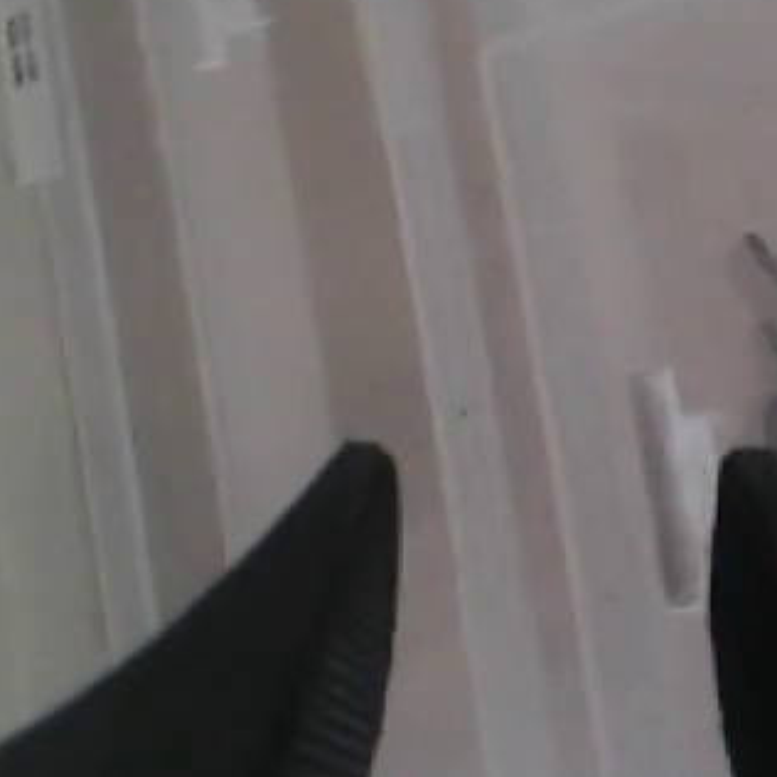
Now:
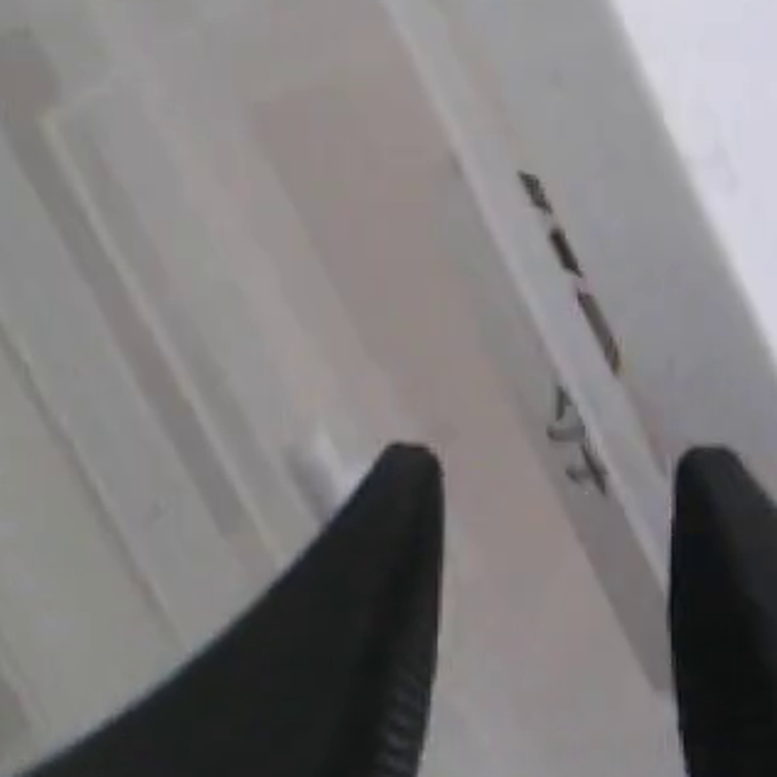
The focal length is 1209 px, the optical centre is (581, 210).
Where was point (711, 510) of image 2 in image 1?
on the gripper
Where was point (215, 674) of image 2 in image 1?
on the gripper
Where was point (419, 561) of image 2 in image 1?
on the gripper
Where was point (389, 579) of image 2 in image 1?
on the gripper
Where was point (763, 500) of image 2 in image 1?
on the gripper
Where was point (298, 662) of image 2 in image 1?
on the gripper
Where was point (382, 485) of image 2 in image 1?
on the gripper
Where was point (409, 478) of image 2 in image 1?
on the gripper
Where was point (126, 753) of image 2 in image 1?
on the gripper
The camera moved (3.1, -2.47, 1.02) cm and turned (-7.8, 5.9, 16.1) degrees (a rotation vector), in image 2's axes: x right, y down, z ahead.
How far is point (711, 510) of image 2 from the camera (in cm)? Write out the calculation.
Match in image 1: it moves with the camera, so can't triangulate
Estimated depth ≈ 10.2 cm
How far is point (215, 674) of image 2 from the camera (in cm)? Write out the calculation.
Match in image 1: it moves with the camera, so can't triangulate
Estimated depth ≈ 7.6 cm
